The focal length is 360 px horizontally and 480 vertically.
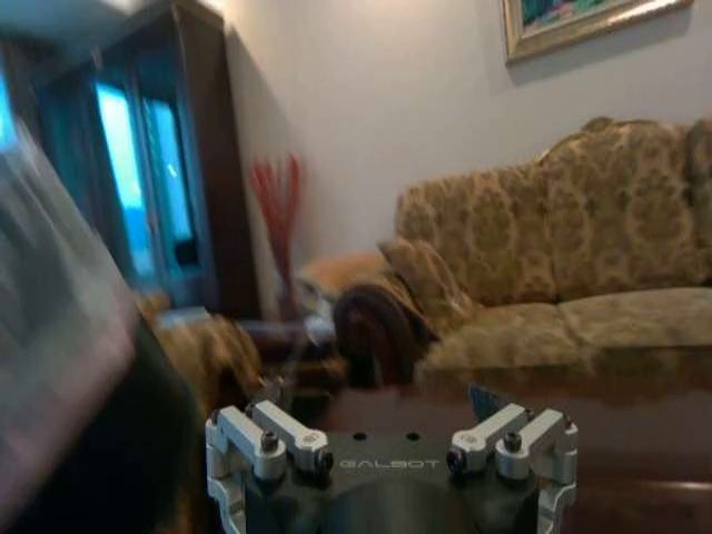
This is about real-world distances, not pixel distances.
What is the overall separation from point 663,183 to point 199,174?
235.8 centimetres

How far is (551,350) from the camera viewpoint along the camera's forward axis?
111.8 cm

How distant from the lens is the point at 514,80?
6.303 ft

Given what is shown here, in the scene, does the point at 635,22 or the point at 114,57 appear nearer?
the point at 635,22

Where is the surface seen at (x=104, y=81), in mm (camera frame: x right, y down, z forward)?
(-1784, -993, 2495)

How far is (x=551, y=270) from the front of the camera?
5.284 ft

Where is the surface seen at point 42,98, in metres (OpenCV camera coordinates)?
(-2.462, -1.008, 2.783)

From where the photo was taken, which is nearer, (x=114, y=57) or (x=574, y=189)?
(x=574, y=189)

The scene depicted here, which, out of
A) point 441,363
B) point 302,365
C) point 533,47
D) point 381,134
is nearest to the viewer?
point 441,363

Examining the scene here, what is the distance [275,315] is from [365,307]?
1.230 m

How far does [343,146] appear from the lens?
2298 millimetres

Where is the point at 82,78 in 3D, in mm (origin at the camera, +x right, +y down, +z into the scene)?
(-2013, -1053, 2601)

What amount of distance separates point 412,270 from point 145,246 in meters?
1.989

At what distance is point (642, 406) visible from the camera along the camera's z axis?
0.587 m

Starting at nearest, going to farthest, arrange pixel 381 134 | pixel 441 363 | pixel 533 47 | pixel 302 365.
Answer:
1. pixel 441 363
2. pixel 302 365
3. pixel 533 47
4. pixel 381 134

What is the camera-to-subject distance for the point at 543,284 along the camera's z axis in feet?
5.286

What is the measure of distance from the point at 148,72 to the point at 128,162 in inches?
19.51

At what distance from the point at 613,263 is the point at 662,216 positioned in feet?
0.741

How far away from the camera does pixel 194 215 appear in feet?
7.486

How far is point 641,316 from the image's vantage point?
43.95 inches

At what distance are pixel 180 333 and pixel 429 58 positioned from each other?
1.723 m

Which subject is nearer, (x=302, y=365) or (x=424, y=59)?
(x=302, y=365)

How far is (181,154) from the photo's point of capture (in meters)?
2.315
